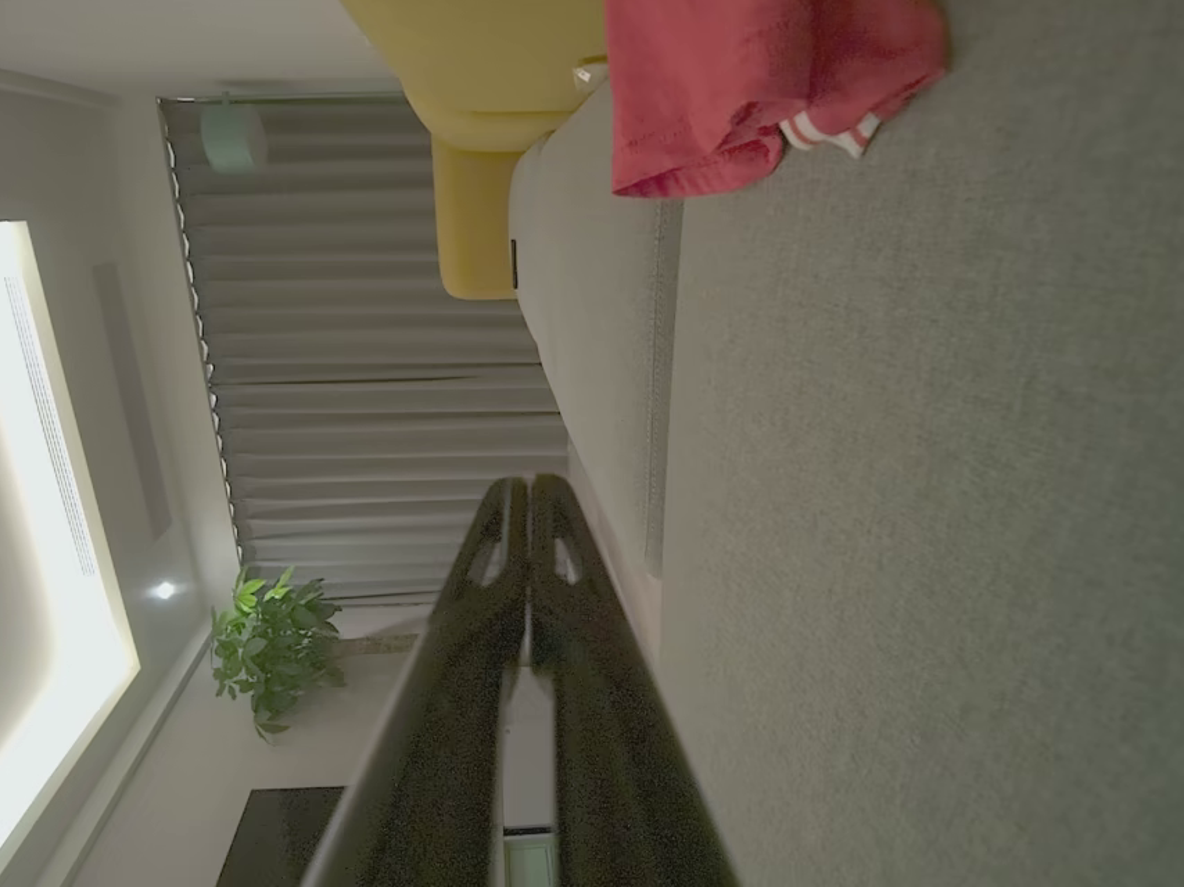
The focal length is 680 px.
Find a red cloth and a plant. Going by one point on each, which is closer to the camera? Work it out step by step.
Red cloth: pixel (777, 22), depth ≈ 16.4 cm
Plant: pixel (272, 628), depth ≈ 352.2 cm
Comparison: 16.4 < 352.2
Answer: red cloth
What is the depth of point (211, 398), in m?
3.930
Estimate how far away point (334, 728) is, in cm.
341.5
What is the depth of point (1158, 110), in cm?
11.1
